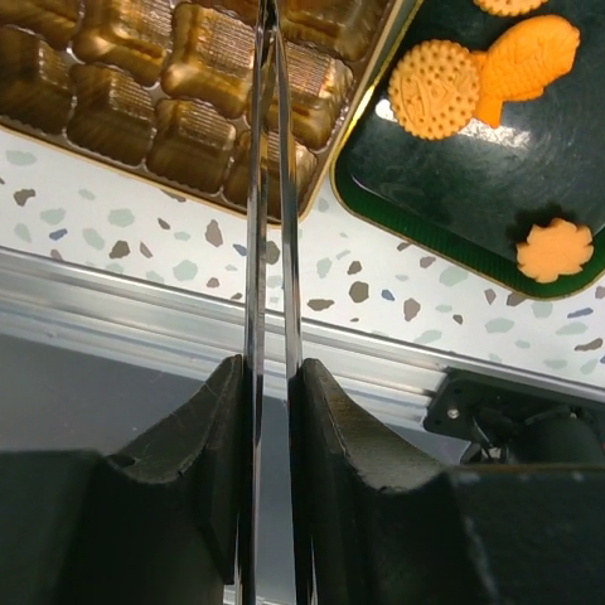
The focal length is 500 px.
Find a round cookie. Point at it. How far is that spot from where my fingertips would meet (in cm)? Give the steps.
Where the fingertips would meet: at (273, 370), depth ≈ 14.9 cm
Round cookie: at (435, 87), depth ≈ 24.9 cm
Ahead = object depth - fingertip depth = 24.9 - 14.9 = 10.0 cm
Right of the fingertips ≈ 8.1 cm
Down from the fingertips ≈ -13.0 cm
Straight-line distance = √(ahead² + right² + down²) = √(10.0² + 8.1² + (-13.0)²) = 18.3 cm
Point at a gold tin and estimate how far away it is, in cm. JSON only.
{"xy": [172, 82], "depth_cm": 24.3}
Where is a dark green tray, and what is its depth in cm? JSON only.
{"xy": [580, 154], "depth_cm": 28.0}
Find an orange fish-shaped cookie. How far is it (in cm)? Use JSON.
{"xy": [536, 51], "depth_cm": 23.3}
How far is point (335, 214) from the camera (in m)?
0.324
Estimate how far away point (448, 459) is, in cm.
43.5
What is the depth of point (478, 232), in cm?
31.7
